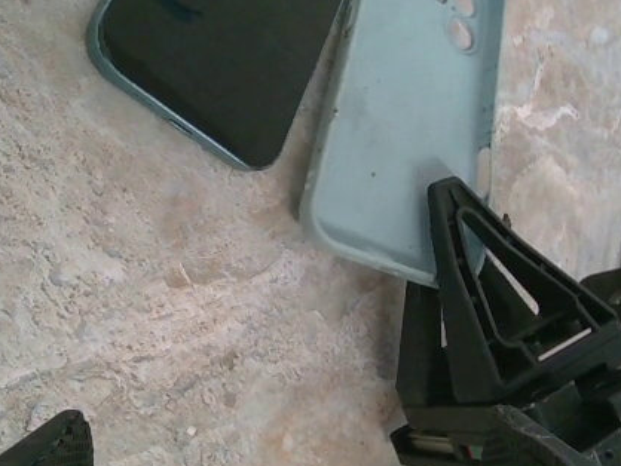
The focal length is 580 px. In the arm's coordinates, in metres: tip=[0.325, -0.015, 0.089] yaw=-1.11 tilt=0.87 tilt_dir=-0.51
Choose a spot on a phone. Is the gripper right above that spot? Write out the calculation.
Phone: pixel (236, 8)
Where the gripper would land: (69, 358)
Gap right in the image: about 0.050 m
Gap up in the image: about 0.100 m
Image right, in the arm's axes = (cos(yaw), sin(yaw)) = (cos(-1.11), sin(-1.11)) = (0.445, -0.896)
Image up, in the arm's axes = (-sin(yaw), cos(yaw)) = (0.896, 0.445)
Move = gap right * image right + gap up * image up = 0.050 * (0.445, -0.896) + 0.100 * (0.896, 0.445) = (0.112, 0.000) m
Goal = tip + move = (0.325, -0.015) + (0.112, 0.000) = (0.437, -0.015) m
Length of the move = sqrt(0.112^2 + 0.000^2) = 0.112 m
Lined up (within 0.02 m)? 0.112 >= 0.02, so no
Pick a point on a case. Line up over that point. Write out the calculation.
Case: pixel (407, 104)
Where the gripper would land: (69, 358)
Gap right in the image: about 0.128 m
Gap up in the image: about 0.080 m
Image right, in the arm's axes = (cos(yaw), sin(yaw)) = (cos(-1.11), sin(-1.11)) = (0.445, -0.896)
Image up, in the arm's axes = (-sin(yaw), cos(yaw)) = (0.896, 0.445)
Move = gap right * image right + gap up * image up = 0.128 * (0.445, -0.896) + 0.080 * (0.896, 0.445) = (0.129, -0.079) m
Goal = tip + move = (0.325, -0.015) + (0.129, -0.079) = (0.454, -0.094) m
Length of the move = sqrt(0.129^2 + (-0.079)^2) = 0.151 m
Lined up before moving (within 0.02 m)? 0.151 >= 0.02, so no
